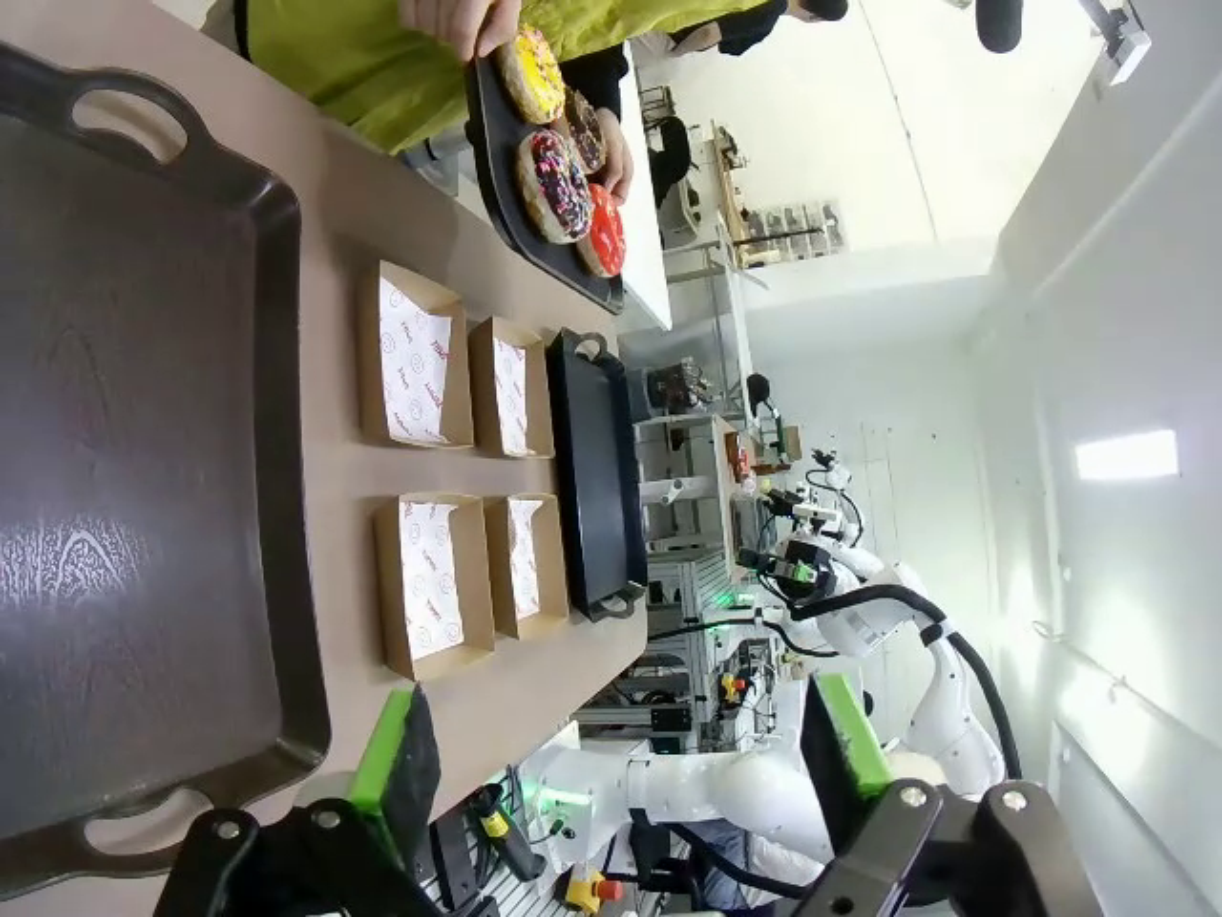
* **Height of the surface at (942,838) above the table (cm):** 35
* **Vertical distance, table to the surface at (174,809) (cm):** 0
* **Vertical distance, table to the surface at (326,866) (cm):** 26
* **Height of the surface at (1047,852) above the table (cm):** 36
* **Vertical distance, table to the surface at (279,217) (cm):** 2
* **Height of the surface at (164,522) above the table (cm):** 0
